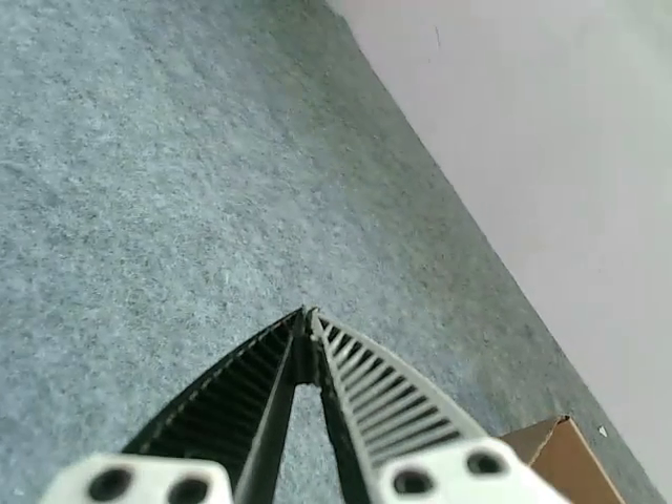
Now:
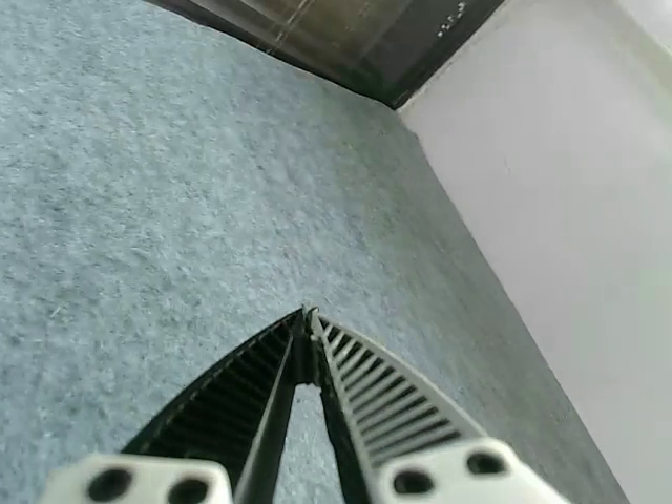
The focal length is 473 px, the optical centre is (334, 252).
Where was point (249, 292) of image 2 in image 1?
[162, 198]
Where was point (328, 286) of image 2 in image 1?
[253, 185]
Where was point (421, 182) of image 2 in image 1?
[351, 68]
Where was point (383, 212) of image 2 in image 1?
[310, 104]
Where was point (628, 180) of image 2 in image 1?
[559, 43]
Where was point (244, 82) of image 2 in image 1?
out of view
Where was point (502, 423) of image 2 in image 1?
[443, 300]
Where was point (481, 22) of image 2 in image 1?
out of view
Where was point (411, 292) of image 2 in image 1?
[345, 184]
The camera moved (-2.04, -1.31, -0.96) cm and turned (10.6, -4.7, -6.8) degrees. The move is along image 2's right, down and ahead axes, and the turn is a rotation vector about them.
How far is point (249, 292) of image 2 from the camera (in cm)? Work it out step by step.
Match in image 1: (162, 198)
Lens distortion: small
Without the rotation = (162, 198) rotated by (-10.6, 4.7, 6.8) degrees = (208, 269)
Disparity in x = 208 - 249 = -41 px
Pixels from centre = 208 - 334 = -126 px
Depth = (focal length * move right - pixels from centre * move ahead) / disparity = (473 * (-2.04) - (-126) * (-0.96)) / (-41) = (-964.92 - 120.96) / (-41) = -1085.88 / (-41) = 26.5 cm
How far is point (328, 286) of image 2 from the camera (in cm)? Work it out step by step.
Match in image 1: (253, 185)
Lens distortion: small
Without the rotation = (253, 185) rotated by (-10.6, 4.7, 6.8) degrees = (296, 266)
Disparity in x = 296 - 328 = -32 px
Pixels from centre = 296 - 334 = -38 px
Depth = (focal length * move right - pixels from centre * move ahead) / disparity = (473 * (-2.04) - (-38) * (-0.96)) / (-32) = (-964.92 - 36.48) / (-32) = -1001.4 / (-32) = 31.3 cm
